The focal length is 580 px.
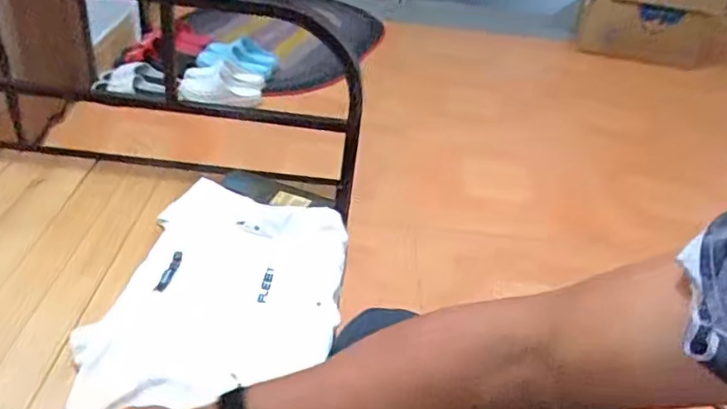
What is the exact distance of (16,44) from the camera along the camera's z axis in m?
0.891

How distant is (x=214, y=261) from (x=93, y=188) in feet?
0.806

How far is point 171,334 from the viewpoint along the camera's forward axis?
0.571m

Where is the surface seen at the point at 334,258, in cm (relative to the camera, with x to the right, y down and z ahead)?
(-3.5, 6.4, 69.5)

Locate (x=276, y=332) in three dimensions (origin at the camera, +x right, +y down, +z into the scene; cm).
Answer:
(-8.9, 13.1, 59.7)

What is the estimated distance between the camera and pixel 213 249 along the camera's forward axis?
2.247 ft

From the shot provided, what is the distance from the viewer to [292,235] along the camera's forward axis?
0.706 metres

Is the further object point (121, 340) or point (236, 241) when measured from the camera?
point (236, 241)

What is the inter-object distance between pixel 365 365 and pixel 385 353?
0.015m

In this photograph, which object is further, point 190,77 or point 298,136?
point 190,77

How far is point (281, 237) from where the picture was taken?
0.707m

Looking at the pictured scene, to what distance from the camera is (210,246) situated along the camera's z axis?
2.257 feet

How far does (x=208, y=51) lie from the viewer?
6.315 ft

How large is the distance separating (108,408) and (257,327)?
156 millimetres

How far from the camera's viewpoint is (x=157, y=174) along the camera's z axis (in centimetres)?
81.5

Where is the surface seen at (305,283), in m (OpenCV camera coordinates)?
(-0.065, 0.089, 0.656)

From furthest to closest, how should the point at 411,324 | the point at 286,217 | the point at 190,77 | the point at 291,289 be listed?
the point at 190,77 → the point at 286,217 → the point at 291,289 → the point at 411,324

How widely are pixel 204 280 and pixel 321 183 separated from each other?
0.841 ft

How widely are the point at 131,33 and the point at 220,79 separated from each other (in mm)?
561

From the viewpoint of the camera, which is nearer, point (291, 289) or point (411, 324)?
point (411, 324)

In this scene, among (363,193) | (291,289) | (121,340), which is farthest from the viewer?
(363,193)

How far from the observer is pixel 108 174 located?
799 millimetres

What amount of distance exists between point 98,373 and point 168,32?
5.219ft
